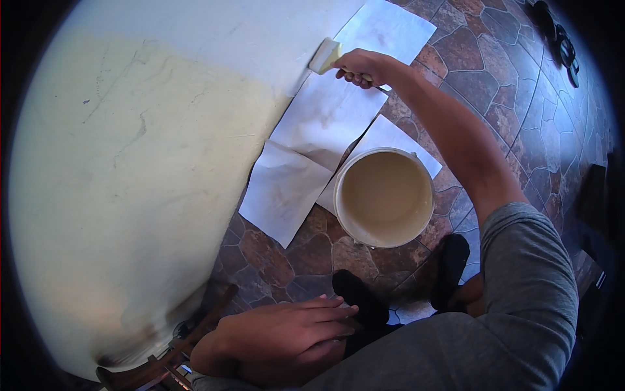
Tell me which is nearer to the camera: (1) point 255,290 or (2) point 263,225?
(2) point 263,225

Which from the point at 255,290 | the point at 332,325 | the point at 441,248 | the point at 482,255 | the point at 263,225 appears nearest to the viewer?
the point at 482,255

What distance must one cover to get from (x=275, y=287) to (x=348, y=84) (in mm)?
743

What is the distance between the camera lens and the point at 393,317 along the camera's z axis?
1.980 feet

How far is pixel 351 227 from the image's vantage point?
0.378 meters

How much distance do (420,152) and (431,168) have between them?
0.169 ft

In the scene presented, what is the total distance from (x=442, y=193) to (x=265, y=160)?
50.5 centimetres

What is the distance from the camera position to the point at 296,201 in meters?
0.584

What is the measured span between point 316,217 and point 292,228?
90 millimetres

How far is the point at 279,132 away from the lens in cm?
53.3

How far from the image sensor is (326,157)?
49.5 cm

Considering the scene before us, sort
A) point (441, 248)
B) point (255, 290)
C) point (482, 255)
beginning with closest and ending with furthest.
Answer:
1. point (482, 255)
2. point (441, 248)
3. point (255, 290)

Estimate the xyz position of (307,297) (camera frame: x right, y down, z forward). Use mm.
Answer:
(-28, 365, 680)

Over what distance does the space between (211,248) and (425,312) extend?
0.842 meters

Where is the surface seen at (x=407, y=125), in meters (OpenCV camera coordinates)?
(0.233, -0.183, 0.441)

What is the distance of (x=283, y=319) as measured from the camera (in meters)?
0.184

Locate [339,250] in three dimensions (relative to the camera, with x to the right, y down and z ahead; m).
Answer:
(0.073, 0.156, 0.586)

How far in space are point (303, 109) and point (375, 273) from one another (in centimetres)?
52.8

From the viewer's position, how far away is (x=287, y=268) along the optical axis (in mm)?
670

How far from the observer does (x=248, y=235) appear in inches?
26.94

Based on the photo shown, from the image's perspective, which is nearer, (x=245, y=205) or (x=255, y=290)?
(x=245, y=205)

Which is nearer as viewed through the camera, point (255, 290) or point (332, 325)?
point (332, 325)

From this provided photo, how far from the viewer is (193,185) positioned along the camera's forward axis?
0.378 metres
